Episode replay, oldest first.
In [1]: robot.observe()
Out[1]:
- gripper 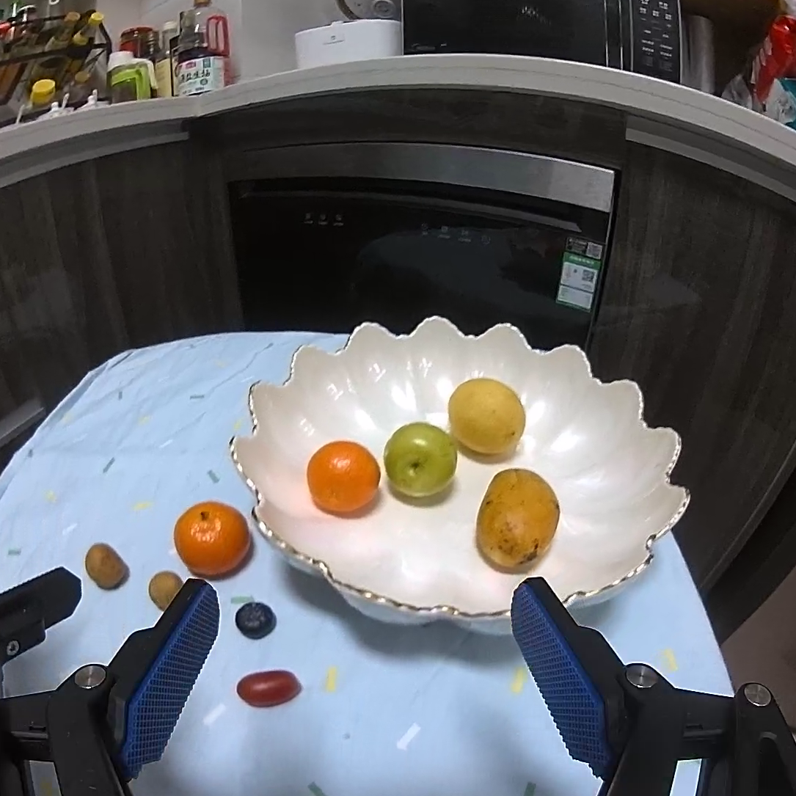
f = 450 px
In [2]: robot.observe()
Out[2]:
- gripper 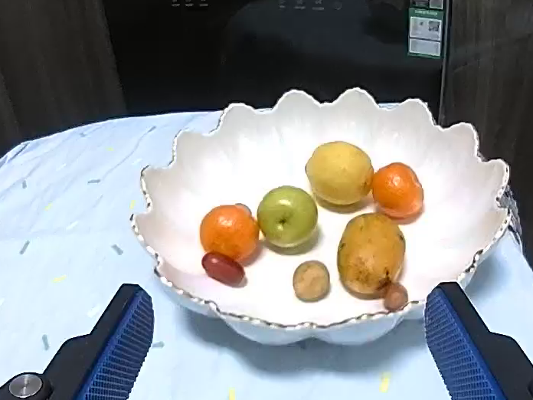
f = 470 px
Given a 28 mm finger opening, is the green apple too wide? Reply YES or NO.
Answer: YES.
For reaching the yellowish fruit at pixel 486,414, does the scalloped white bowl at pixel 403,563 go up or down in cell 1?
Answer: Up.
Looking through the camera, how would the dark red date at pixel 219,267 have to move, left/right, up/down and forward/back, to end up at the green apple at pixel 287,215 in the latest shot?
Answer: Right: 49 mm, then up: 36 mm, then forward: 19 mm.
